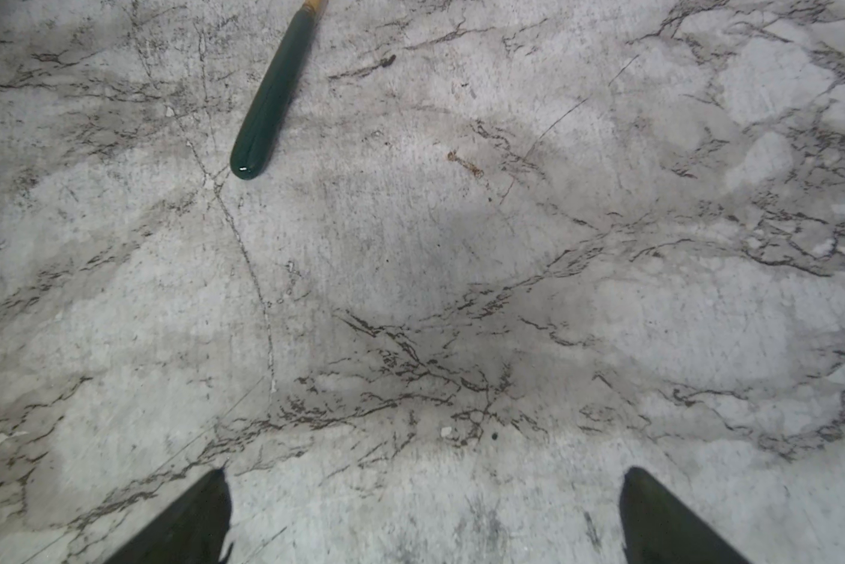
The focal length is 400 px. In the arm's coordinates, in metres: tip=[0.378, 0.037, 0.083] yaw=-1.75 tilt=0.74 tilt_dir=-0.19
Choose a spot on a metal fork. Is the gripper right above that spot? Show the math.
Metal fork: pixel (275, 98)
Spot straight below the gripper: (427, 453)
Gap right in the picture ≈ -0.072 m
Gap up in the picture ≈ 0.145 m
Picture right, in the arm's axes = (cos(yaw), sin(yaw)) = (cos(-1.75), sin(-1.75)) = (-0.178, -0.984)
Picture up, in the arm's axes = (-sin(yaw), cos(yaw)) = (0.984, -0.178)
Move = gap right × picture right + gap up × picture up = -0.072 × (-0.178, -0.984) + 0.145 × (0.984, -0.178) = (0.155, 0.045) m
Goal = tip + move = (0.378, 0.037) + (0.155, 0.045) = (0.533, 0.082) m
Length of the move = √(0.155² + 0.045²) = 0.161 m
Lined up (within 0.02 m)? 0.161 ≥ 0.02, so no
